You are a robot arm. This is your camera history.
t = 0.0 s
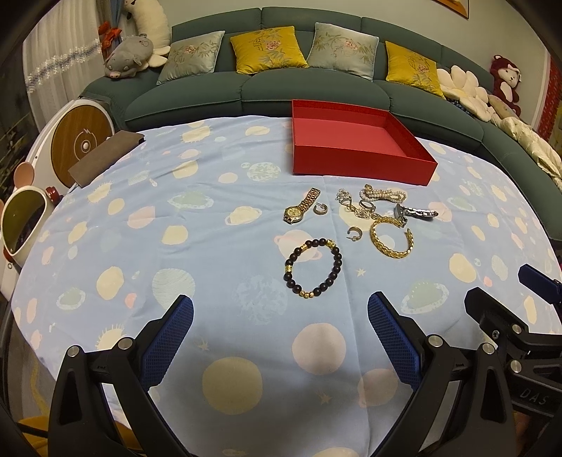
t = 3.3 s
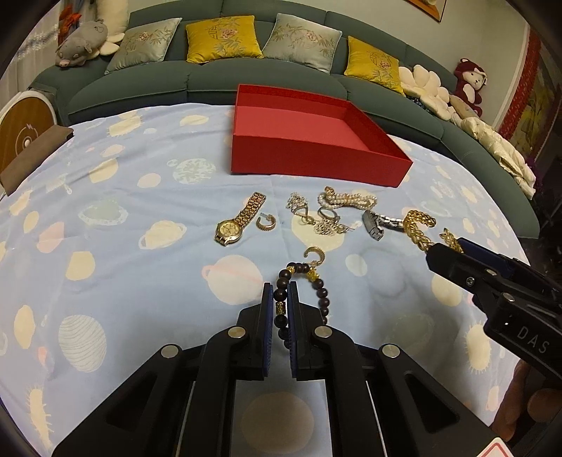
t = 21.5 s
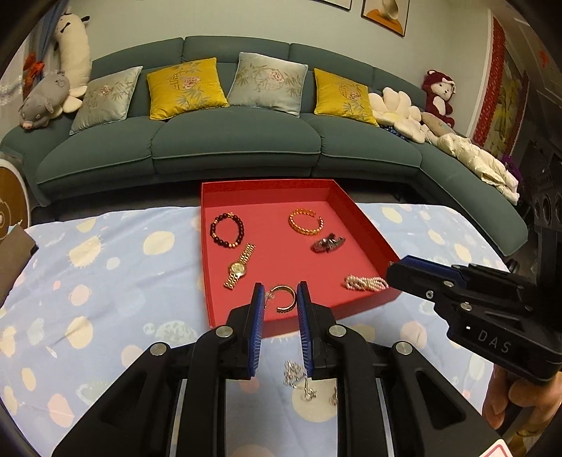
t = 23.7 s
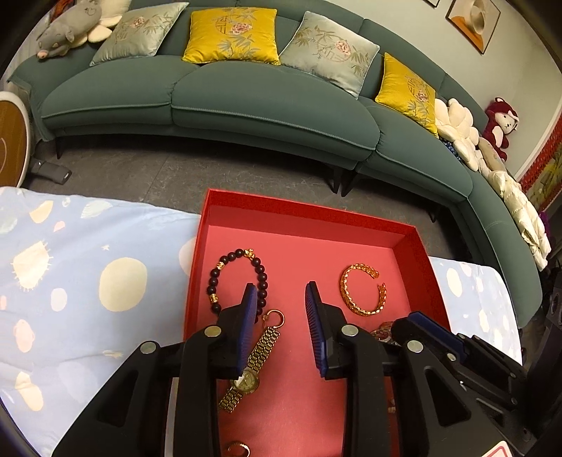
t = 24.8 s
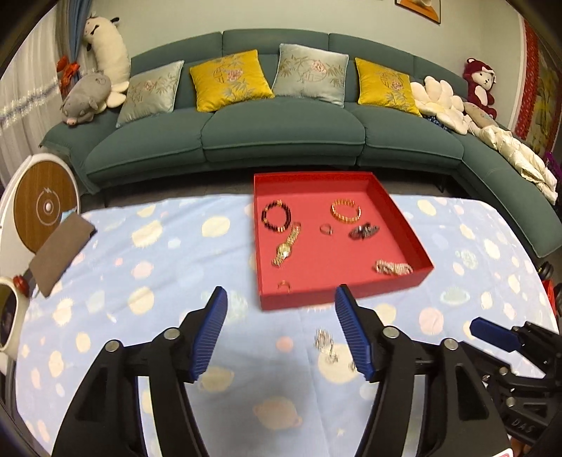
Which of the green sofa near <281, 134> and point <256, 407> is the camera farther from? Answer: The farther one is the green sofa near <281, 134>.
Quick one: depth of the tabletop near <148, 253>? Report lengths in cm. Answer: Around 31.8 centimetres.
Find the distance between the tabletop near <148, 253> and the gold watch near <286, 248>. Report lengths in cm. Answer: Around 23.5 centimetres, point to point.
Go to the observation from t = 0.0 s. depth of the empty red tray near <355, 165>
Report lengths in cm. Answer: About 29.6 centimetres.
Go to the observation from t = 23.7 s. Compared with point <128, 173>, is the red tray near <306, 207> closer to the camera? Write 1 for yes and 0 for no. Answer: 1
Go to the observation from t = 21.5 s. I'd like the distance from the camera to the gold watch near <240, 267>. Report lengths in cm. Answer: Roughly 26.7 centimetres from the viewpoint.
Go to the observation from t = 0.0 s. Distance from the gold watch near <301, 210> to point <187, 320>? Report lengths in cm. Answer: They're about 19.5 centimetres apart.
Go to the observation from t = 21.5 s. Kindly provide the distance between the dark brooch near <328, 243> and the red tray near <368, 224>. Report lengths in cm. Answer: Roughly 7.0 centimetres in a straight line.
